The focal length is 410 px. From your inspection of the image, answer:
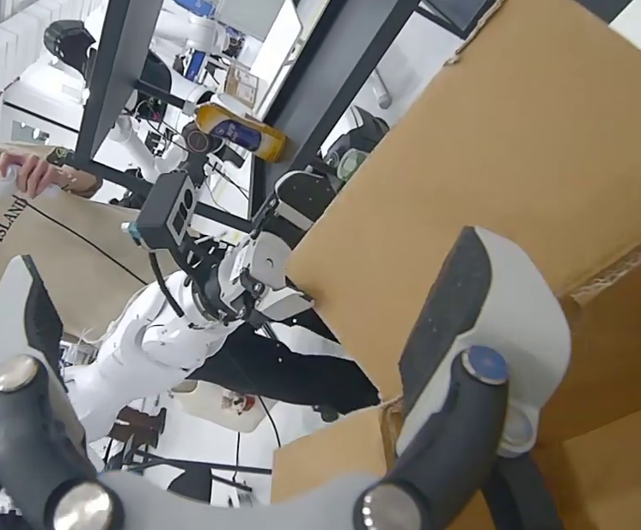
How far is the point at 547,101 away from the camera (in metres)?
0.170

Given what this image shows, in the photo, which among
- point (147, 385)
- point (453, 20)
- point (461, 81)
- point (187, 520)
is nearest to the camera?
point (187, 520)

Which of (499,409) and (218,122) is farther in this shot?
(218,122)

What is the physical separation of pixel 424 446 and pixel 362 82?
54.3cm

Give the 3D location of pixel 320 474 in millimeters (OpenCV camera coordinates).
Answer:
(-2, 146, 310)

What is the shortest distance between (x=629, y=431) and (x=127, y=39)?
69.1 centimetres

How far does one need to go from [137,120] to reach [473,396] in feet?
5.081

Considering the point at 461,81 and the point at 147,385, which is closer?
the point at 461,81

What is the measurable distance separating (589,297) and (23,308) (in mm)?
223

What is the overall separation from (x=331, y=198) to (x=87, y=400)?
43.1cm

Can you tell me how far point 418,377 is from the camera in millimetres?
94

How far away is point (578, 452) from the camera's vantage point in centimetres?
34.2

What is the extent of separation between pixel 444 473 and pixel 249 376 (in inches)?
35.84

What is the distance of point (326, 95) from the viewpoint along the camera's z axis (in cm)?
60.1

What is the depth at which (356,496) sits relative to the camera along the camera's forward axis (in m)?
0.069

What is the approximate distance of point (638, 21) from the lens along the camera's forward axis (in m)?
0.387

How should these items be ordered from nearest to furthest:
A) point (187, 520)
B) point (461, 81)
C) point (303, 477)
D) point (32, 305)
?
1. point (187, 520)
2. point (32, 305)
3. point (461, 81)
4. point (303, 477)

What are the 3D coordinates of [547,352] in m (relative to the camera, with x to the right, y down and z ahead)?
(0.041, 0.016, 0.085)

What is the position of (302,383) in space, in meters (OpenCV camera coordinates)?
(-0.048, 0.273, 0.988)

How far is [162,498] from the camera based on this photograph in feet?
0.215

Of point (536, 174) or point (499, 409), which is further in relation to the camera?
point (536, 174)

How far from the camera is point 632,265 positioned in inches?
7.59

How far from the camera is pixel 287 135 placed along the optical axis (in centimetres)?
73.7
